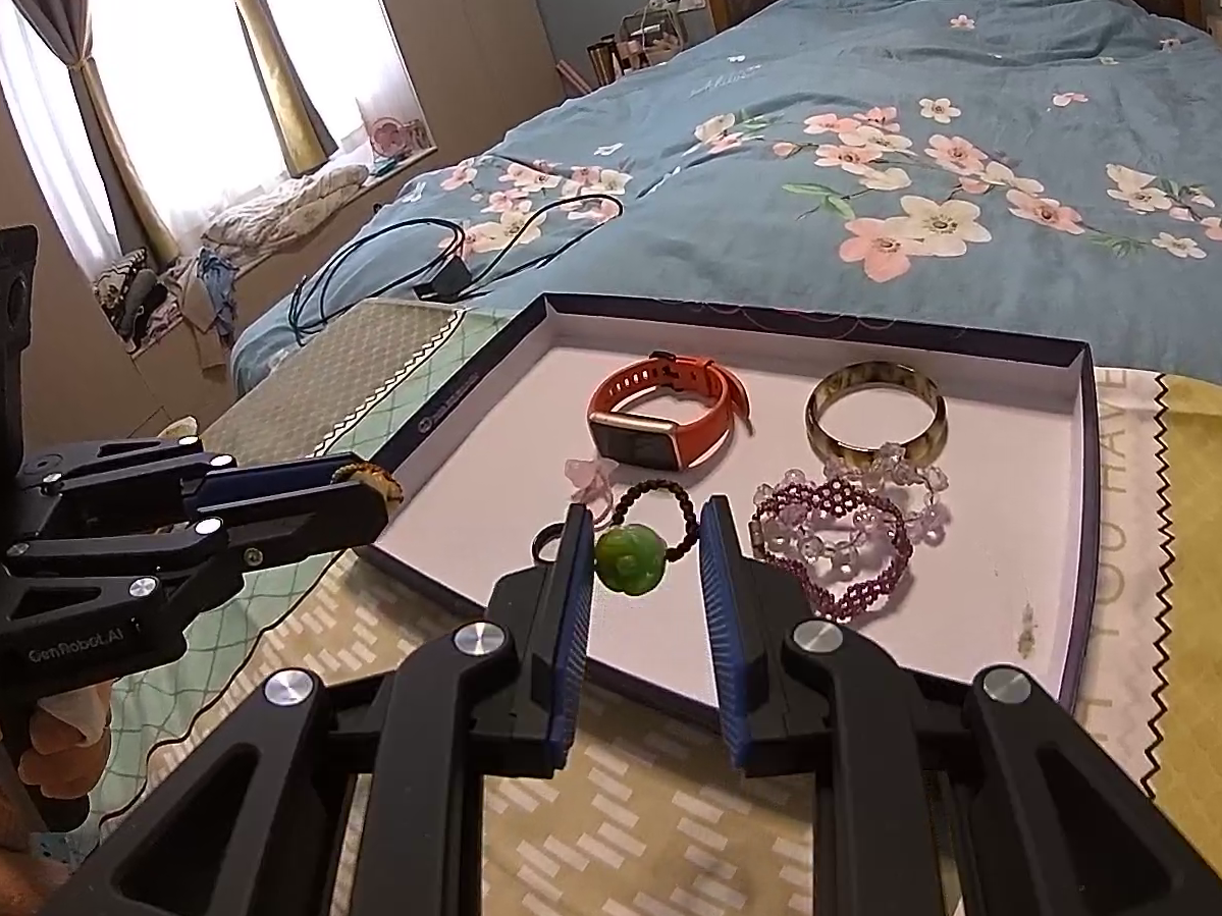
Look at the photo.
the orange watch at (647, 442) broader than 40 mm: Yes.
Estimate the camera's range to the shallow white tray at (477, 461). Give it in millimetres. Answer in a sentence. The shallow white tray at (477, 461) sits about 317 mm away.
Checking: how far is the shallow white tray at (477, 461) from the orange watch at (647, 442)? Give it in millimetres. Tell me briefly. Looks like 103 mm.
